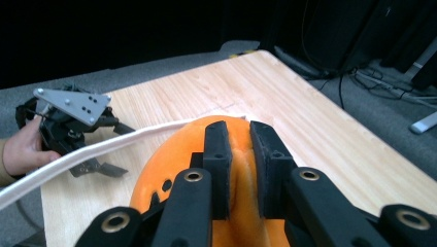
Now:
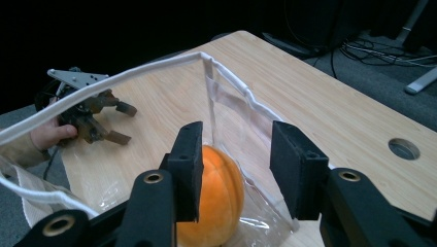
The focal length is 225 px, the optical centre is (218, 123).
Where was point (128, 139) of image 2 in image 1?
[123, 172]
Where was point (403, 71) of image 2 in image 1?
[409, 108]
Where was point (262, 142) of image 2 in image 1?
hidden
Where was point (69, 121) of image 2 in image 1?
[54, 148]
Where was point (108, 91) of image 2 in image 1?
[108, 109]
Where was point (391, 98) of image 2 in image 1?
[395, 134]
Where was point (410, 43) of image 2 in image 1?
[419, 80]
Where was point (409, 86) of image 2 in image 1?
[414, 125]
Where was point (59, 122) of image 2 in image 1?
[41, 146]
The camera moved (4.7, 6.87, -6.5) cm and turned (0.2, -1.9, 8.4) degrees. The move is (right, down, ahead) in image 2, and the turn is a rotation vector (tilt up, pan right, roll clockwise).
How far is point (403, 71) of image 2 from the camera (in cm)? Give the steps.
In image 1: (409, 108)
Lens distortion: small
Corrected for the turn = (409, 108) rotated by (-0.2, 1.9, -8.4) degrees = (418, 79)
Disparity in x = 418 − 403 = 15 px
Pixels from centre = 418 − 218 = 200 px
Depth = (focal length × move right − pixels from centre × move ahead) ÷ disparity = (225 × 4.7 − 200 × (-6.5)) ÷ 15 = (1057.5 − (-1300)) ÷ 15 = 2357.5 ÷ 15 = 157.2 cm
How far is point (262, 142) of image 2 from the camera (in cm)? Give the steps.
In image 1: hidden, so can't triangulate
Depth ≈ 42.6 cm
